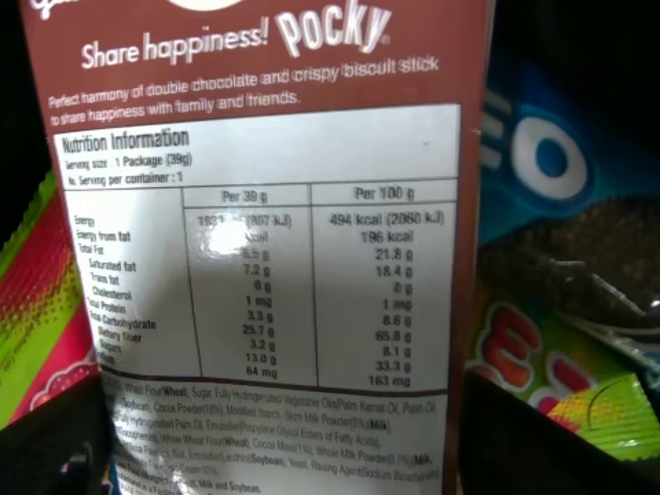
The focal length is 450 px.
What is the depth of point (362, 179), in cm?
6.2
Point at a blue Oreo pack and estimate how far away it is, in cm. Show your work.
Location: (601, 224)
Opposite edges: (548, 313), (650, 154)
Span in pixels = sqrt((650 - 548)**2 + (313 - 154)**2) = 189 px
Real span ~ 3.8 cm
Depth = focal length * real span / span in pixels = 450 * 3.8 / 189 = 9.0 cm
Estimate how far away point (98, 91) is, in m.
0.071
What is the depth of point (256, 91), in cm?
6.3
